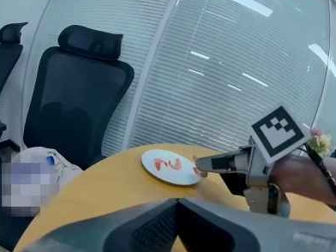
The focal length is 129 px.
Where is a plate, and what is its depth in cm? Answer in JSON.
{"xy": [163, 171], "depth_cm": 28.0}
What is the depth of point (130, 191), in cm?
19.6
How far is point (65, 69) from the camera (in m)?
0.491
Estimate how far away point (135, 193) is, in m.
0.196
